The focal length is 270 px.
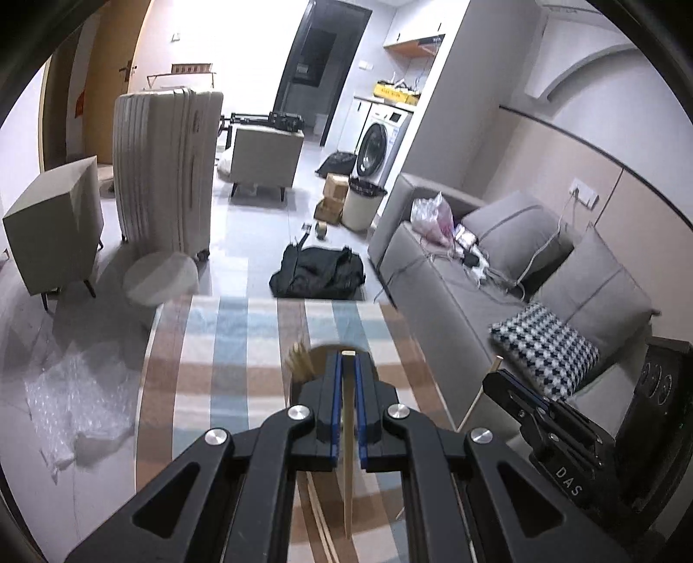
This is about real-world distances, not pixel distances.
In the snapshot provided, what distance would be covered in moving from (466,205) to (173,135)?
4.172ft

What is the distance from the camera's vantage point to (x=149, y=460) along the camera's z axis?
25.8cm

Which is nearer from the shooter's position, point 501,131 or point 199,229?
point 199,229

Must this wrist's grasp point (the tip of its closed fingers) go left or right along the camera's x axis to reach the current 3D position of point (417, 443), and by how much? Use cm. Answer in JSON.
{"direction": "right", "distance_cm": 2.0}

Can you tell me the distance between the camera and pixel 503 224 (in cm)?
100.1

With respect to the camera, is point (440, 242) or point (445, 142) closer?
point (440, 242)

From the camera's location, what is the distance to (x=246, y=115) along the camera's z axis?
1.360 metres

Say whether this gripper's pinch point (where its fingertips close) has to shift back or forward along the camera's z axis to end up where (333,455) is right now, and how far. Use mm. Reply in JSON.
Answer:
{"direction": "back", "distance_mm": 64}

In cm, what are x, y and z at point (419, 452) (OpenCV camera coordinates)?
(2.0, 4.2, 6.1)

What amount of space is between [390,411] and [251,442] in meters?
0.043

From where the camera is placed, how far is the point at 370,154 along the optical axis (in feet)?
6.237

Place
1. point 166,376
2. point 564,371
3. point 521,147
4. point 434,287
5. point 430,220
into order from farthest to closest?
point 521,147 → point 430,220 → point 434,287 → point 564,371 → point 166,376

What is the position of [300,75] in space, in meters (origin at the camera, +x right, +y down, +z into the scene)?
(-0.838, -4.013, 3.588)

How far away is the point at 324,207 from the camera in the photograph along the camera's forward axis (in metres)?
1.607

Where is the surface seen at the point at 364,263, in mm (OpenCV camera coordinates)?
(97, -168, 1419)

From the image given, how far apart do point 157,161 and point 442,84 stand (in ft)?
5.123

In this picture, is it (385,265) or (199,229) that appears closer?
(199,229)

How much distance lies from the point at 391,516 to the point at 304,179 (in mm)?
2316

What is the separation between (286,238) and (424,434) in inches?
56.35

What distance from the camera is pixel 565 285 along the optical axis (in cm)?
77.9

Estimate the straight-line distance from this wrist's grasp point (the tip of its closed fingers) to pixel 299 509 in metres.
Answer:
0.328

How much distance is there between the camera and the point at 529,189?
117.2 centimetres

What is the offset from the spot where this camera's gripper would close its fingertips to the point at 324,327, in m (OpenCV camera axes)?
(-0.047, 0.033, 0.441)

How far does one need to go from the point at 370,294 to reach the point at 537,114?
154.7 cm

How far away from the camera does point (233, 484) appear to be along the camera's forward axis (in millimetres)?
57

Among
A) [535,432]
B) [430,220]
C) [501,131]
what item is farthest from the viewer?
[501,131]

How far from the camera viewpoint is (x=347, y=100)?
265.4 cm
